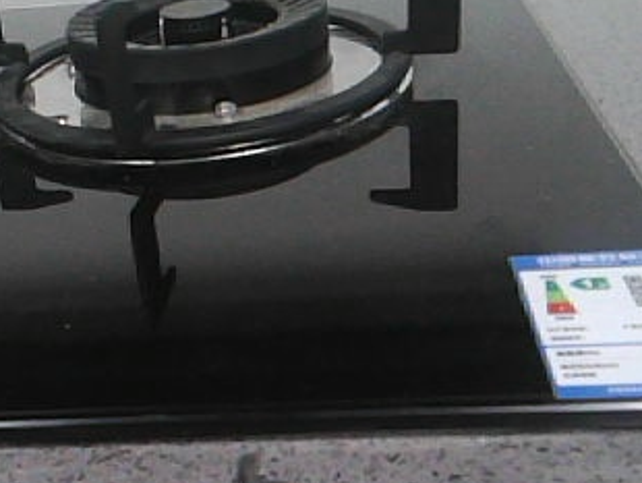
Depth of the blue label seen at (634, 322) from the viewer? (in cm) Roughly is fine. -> 26 centimeters.
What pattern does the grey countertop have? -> Dark speckles
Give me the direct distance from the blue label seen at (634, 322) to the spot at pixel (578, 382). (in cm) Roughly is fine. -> 3 centimeters.
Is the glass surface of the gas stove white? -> No, the glass surface of the stove is black.
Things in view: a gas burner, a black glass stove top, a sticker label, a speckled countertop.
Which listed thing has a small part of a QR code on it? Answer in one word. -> Label
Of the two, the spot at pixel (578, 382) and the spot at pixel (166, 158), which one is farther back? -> The spot at pixel (166, 158).
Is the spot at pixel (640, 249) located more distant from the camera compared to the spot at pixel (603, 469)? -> Yes.
